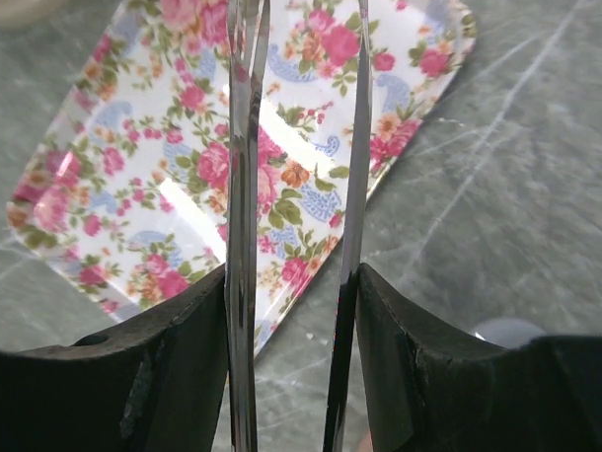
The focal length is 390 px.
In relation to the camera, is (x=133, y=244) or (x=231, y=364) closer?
(x=231, y=364)

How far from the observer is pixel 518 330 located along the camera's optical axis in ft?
0.777

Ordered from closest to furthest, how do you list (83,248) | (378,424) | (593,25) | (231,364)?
(378,424), (231,364), (593,25), (83,248)

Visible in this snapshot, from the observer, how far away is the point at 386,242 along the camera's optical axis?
25.6 cm

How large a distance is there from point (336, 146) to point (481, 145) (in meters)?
0.092

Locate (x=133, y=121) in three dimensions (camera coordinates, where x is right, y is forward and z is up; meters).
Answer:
(-0.121, 0.282, 0.075)

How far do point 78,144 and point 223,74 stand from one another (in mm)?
123

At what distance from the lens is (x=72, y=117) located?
0.283 metres

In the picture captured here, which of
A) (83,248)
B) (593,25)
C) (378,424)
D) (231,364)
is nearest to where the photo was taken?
(378,424)

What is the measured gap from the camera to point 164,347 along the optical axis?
7.7 centimetres

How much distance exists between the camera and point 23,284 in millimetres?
308

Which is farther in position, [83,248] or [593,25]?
[83,248]

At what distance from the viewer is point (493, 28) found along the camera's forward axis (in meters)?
0.238

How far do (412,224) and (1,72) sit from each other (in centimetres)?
33.2

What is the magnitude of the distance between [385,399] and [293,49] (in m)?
0.235

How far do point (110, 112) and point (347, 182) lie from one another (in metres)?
0.182

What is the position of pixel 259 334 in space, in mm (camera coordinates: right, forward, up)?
(-29, 269, -75)

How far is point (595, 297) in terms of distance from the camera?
0.234 metres

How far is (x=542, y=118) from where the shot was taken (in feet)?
0.773

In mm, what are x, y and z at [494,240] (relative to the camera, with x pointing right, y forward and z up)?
(124, 243, -9)

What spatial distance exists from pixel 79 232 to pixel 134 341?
0.257 metres

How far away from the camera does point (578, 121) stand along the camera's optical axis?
232mm

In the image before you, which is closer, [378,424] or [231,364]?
[378,424]
